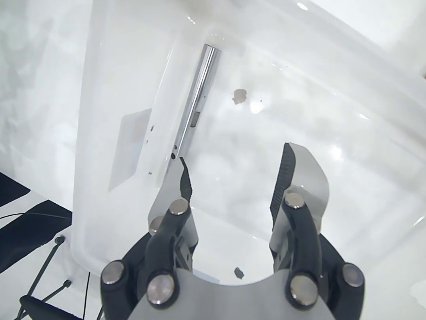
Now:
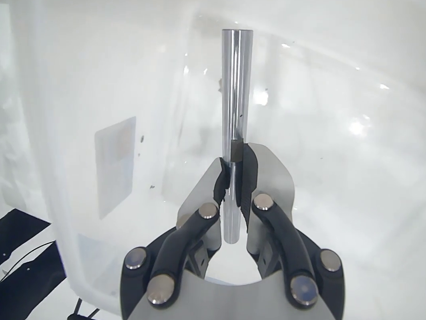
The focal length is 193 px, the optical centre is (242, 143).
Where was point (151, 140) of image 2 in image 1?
[157, 131]
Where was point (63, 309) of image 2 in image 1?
[14, 290]
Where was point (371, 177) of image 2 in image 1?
[342, 189]
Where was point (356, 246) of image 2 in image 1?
hidden
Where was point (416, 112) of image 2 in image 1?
[384, 141]
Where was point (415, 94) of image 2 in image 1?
[385, 127]
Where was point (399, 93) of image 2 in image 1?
[373, 124]
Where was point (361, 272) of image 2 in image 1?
hidden
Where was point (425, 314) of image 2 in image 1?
out of view
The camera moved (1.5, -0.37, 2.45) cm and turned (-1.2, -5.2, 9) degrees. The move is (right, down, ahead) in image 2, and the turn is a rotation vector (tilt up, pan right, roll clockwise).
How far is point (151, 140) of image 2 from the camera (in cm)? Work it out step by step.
Same point in image 1: (157, 131)
Lens distortion: small
Without the rotation = (157, 131) rotated by (1.2, 5.2, -9) degrees = (176, 139)
Shift in x = 176 - 151 = 25 px
Pixels from centre = 176 - 242 = -66 px
Depth = (focal length * move right - pixels from centre * move ahead) / shift = (193 * 1.5 - (-66) * 2.45) / 25 = (289.5 - (-161.7)) / 25 = 451.2 / 25 = 18.0 cm
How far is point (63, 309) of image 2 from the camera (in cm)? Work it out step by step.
Same point in image 1: (14, 290)
Lens distortion: too large to triangulate
Depth by eye ~ 141.9 cm
